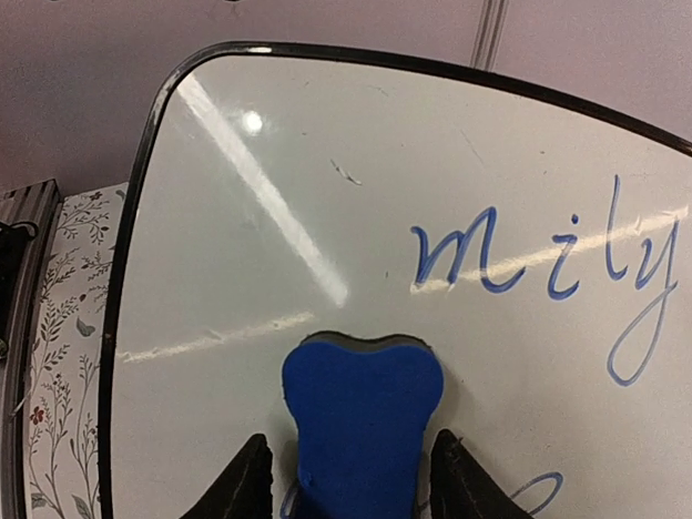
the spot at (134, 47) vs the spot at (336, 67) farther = The spot at (134, 47)
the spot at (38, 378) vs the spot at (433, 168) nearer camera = The spot at (433, 168)
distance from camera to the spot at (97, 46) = 0.347 m
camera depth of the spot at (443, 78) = 0.104 m
